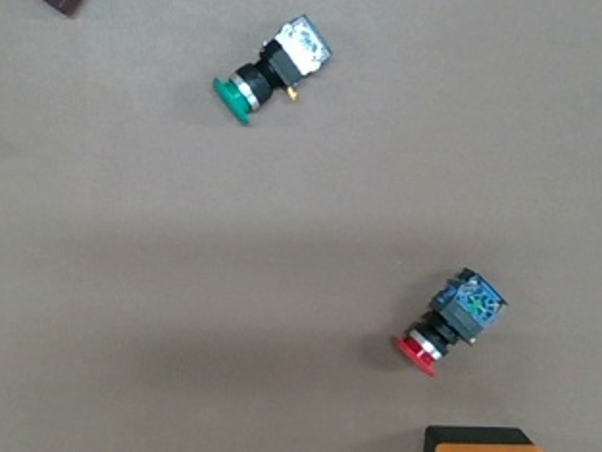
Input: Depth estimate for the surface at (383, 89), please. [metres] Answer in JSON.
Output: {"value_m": 0.539}
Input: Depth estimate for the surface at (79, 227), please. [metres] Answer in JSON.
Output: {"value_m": 0.536}
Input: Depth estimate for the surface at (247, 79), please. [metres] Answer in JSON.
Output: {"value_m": 0.502}
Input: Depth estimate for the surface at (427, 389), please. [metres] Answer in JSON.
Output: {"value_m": 0.580}
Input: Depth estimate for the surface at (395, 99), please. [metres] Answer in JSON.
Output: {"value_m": 0.540}
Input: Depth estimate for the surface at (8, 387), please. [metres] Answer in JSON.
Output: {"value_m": 0.551}
